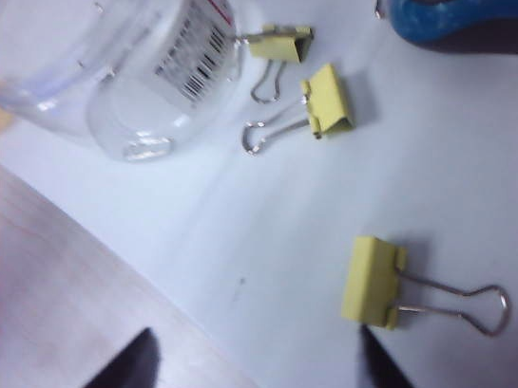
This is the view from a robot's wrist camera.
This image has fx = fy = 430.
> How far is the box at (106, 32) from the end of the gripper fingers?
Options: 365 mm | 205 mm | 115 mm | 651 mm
115 mm
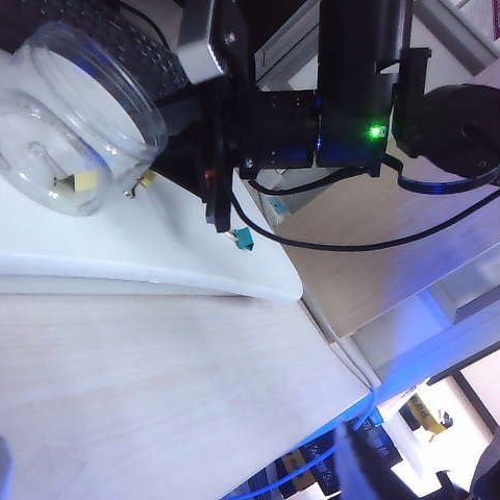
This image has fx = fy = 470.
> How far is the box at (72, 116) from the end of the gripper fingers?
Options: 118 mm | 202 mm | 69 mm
202 mm
